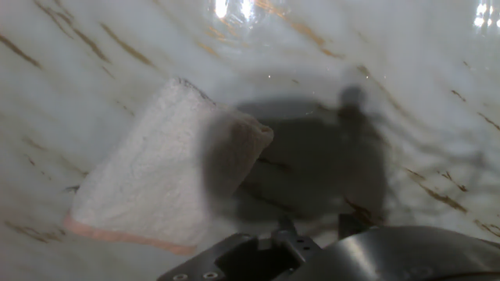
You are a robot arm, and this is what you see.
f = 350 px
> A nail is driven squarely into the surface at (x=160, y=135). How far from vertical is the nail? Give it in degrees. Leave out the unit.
5
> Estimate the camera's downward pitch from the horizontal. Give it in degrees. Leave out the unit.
75
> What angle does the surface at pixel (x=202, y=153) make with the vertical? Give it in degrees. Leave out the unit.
64
